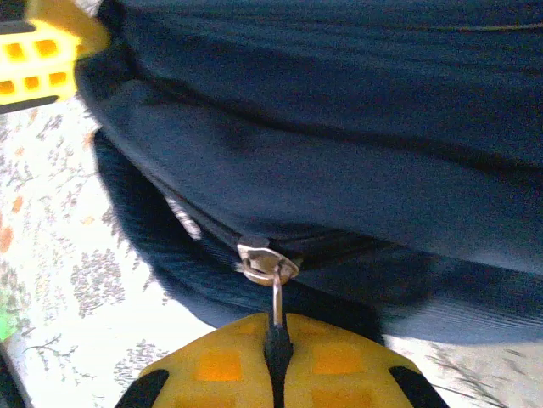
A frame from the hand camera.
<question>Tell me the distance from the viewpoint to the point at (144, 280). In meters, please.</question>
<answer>around 0.222 m</answer>
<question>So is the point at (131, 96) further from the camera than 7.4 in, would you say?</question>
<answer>no</answer>
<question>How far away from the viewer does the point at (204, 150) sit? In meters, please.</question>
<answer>around 0.118 m</answer>
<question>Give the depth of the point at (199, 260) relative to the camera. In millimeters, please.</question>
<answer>around 134 mm</answer>
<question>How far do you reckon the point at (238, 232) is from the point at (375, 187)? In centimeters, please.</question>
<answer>around 5.0 cm</answer>
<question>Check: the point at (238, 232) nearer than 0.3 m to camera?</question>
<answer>yes</answer>
